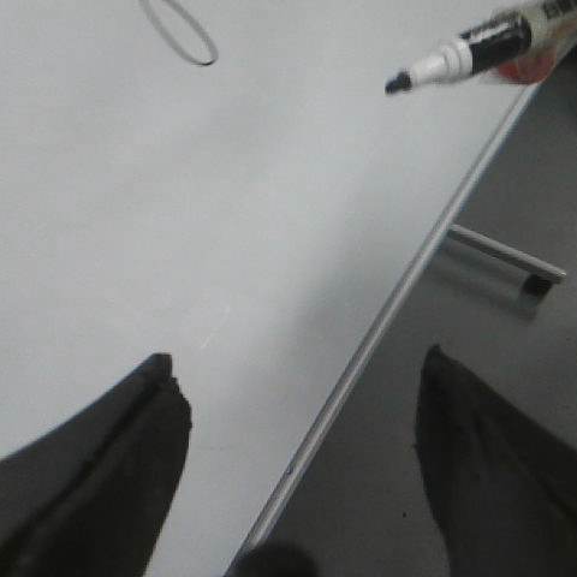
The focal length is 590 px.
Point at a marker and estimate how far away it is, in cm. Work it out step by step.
Location: (524, 29)
Opposite edges: (485, 22), (501, 63)
Size in the image = sqrt((501 - 485)**2 + (63 - 22)**2) = 44 px
Physical size ~ 1.4 cm
Depth = focal length * physical size / size in the image = 590 * 1.4 / 44 = 18.8 cm
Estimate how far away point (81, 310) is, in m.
0.32
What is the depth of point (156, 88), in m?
0.34
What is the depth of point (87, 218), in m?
0.32
